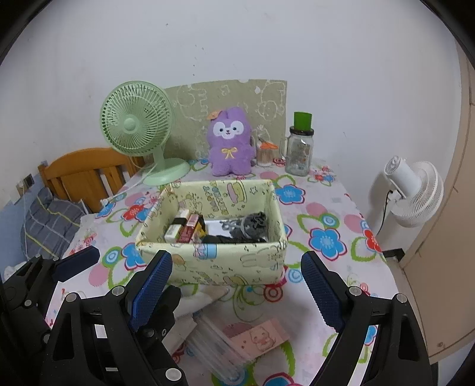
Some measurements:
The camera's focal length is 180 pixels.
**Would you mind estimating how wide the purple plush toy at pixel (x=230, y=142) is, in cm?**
Close to 12.4 centimetres.

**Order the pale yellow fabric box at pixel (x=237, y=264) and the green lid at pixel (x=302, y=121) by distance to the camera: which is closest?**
Closer: the pale yellow fabric box

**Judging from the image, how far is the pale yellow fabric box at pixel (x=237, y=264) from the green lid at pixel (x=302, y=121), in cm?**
My estimate is 41.2 centimetres.

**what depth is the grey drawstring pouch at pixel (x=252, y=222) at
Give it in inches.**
The camera is 11.5 inches from the grey drawstring pouch at pixel (x=252, y=222).

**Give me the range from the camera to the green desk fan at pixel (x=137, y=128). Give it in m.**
I'd estimate 0.381 metres.

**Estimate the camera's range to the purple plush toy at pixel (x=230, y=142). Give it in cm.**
50.7 centimetres.

